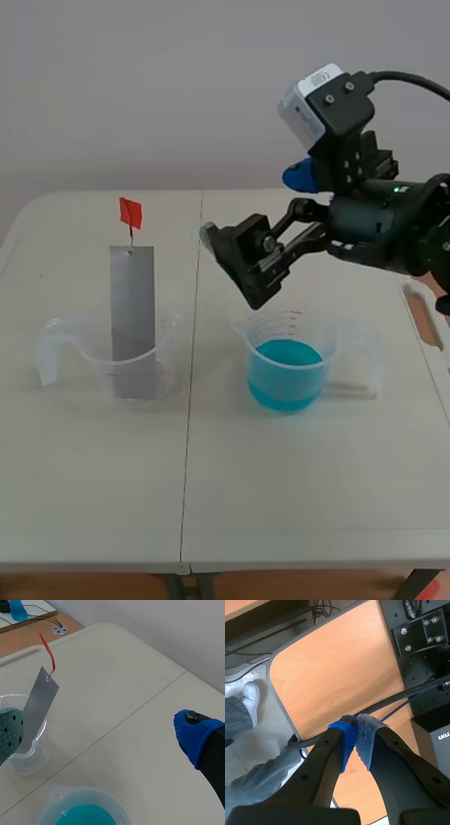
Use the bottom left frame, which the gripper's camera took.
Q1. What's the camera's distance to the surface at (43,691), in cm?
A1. 20.8

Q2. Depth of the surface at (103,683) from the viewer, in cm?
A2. 38.1

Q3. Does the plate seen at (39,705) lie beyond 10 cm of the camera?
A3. yes

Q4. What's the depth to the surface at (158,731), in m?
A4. 0.325

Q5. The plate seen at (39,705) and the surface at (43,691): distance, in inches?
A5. 0.7

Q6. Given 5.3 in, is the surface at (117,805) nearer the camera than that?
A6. no

